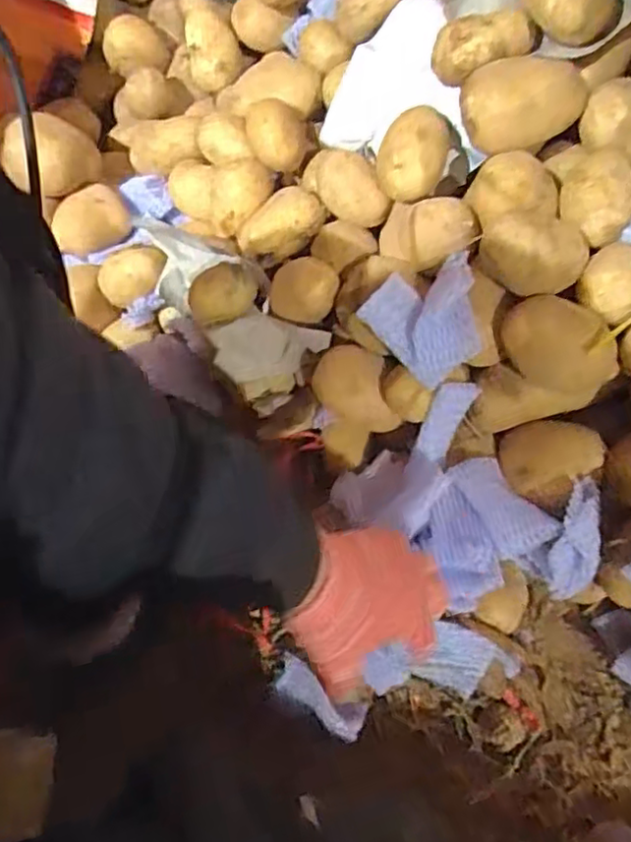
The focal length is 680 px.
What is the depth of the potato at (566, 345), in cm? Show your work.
Edges: (500, 345), (615, 345)
Actual span ≈ 9.5 cm
Span in pixels = 615 - 500 = 115 px
Distance from the camera = focal length × actual span / span in pixels = 680 × 9.5 / 115 = 56.2 cm
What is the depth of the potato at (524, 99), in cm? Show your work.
Edges: (459, 101), (587, 101)
Actual span ≈ 10.8 cm
Span in pixels = 587 - 459 = 128 px
Distance from the camera = focal length × actual span / span in pixels = 680 × 10.8 / 128 = 57.4 cm
